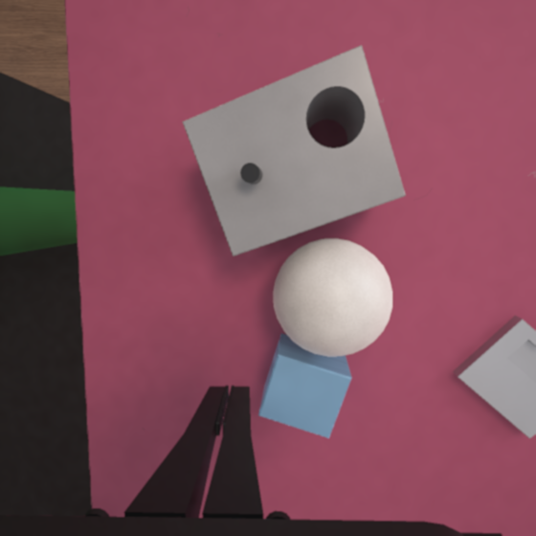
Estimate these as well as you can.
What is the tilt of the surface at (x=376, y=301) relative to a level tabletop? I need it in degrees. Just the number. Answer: 38
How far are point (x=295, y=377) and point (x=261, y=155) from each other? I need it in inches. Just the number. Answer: 5
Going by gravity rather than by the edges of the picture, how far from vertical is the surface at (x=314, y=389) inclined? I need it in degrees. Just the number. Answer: 90
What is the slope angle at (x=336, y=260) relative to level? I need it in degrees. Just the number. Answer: 49
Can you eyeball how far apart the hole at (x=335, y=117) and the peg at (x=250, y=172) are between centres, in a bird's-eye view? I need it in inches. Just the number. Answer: 2
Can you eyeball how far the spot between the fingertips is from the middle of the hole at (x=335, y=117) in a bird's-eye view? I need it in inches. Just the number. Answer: 5
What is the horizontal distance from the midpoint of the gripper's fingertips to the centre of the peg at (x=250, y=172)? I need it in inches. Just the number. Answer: 3
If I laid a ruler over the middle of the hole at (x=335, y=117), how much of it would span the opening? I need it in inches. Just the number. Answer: 1
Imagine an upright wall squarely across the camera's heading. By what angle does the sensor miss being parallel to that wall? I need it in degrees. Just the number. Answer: 78
